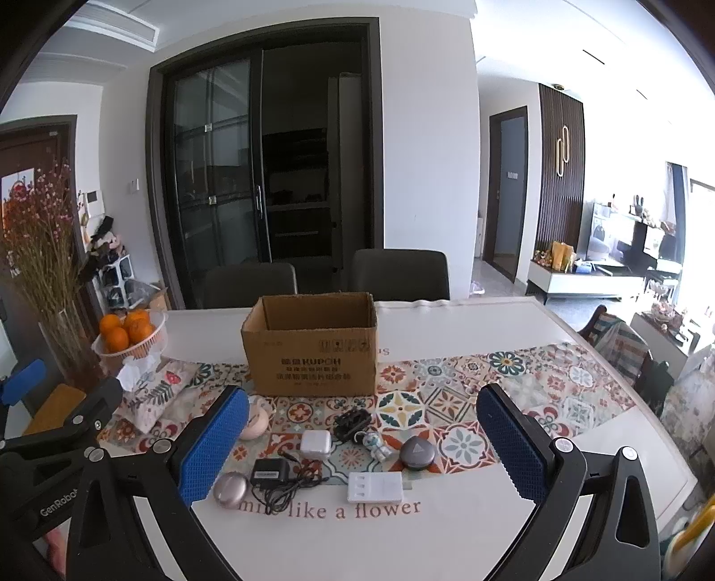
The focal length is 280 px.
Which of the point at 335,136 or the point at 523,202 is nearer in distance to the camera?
the point at 335,136

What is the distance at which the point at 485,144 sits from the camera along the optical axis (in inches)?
121.27

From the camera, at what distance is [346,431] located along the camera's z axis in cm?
41.0

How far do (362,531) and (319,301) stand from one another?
43.1 cm

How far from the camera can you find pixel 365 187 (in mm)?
1668

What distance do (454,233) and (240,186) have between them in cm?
139.2

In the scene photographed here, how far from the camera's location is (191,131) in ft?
4.228

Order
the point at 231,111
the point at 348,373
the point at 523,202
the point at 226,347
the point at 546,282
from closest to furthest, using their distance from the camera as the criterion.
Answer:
1. the point at 348,373
2. the point at 226,347
3. the point at 231,111
4. the point at 546,282
5. the point at 523,202

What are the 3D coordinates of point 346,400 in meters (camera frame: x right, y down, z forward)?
(-0.029, 0.175, 0.502)

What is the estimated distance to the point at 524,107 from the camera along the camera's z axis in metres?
2.028

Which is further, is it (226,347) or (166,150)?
(166,150)

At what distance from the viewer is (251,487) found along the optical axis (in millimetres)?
324

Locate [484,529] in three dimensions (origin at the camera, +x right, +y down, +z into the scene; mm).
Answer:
(164, 298, 252)

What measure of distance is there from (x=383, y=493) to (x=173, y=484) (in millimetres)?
343

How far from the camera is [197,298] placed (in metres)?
1.847

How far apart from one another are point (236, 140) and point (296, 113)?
2.001 metres

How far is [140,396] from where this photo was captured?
386 millimetres

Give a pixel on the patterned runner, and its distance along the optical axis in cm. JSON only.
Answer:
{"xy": [447, 402], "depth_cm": 48.2}
